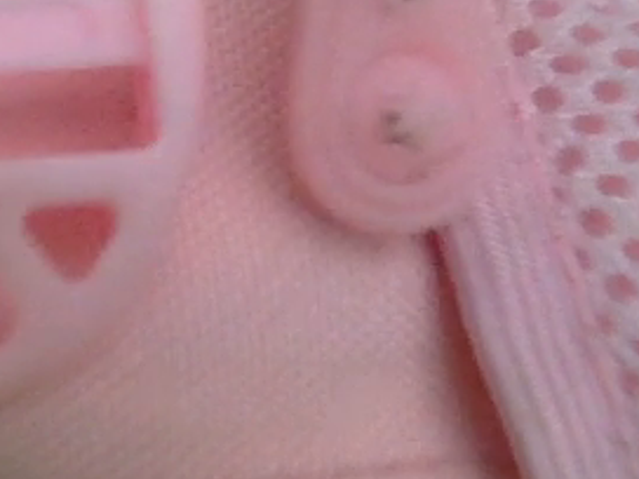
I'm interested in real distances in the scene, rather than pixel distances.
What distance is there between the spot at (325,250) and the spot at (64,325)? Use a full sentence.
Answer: The spot at (325,250) and the spot at (64,325) sit about 0.020 m from each other.
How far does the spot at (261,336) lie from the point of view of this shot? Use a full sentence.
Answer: From the lens, the spot at (261,336) is about 0.069 m away.
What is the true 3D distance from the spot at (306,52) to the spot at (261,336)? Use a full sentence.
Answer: Measured in 3D, the distance from the spot at (306,52) to the spot at (261,336) is 0.021 m.
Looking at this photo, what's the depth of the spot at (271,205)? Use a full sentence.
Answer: The z-distance from the camera to the spot at (271,205) is 0.070 m.
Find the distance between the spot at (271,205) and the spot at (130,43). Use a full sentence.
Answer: The segment joining the spot at (271,205) and the spot at (130,43) has a length of 0.016 m.
